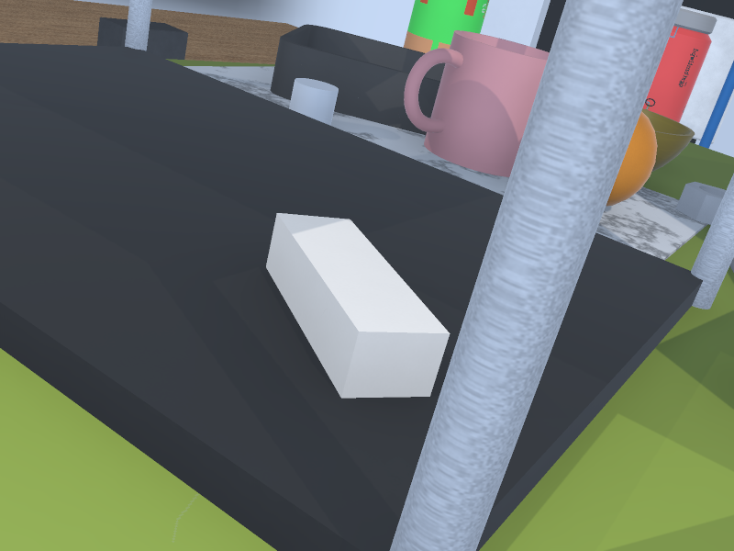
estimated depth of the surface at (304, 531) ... 17.8cm
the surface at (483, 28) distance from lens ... 227.0cm
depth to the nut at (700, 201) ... 57.0cm
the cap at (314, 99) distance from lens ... 55.1cm
